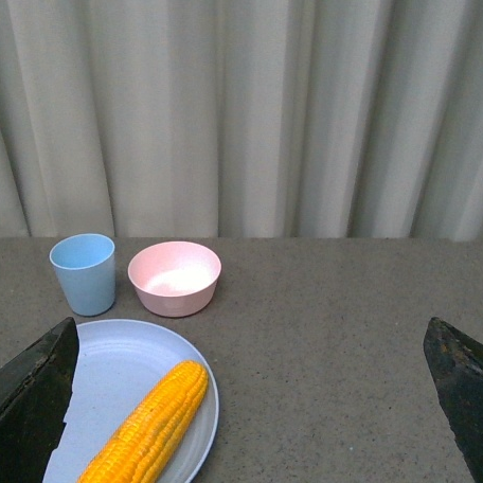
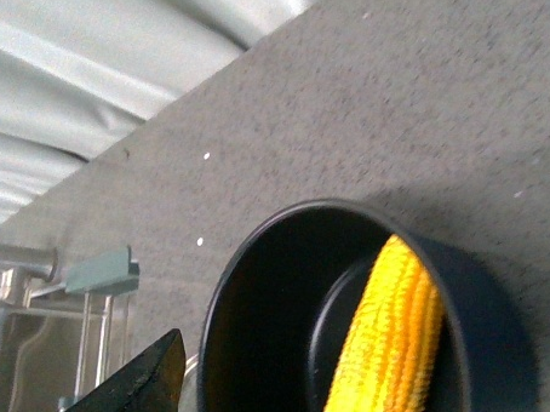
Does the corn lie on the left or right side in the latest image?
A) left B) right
B) right
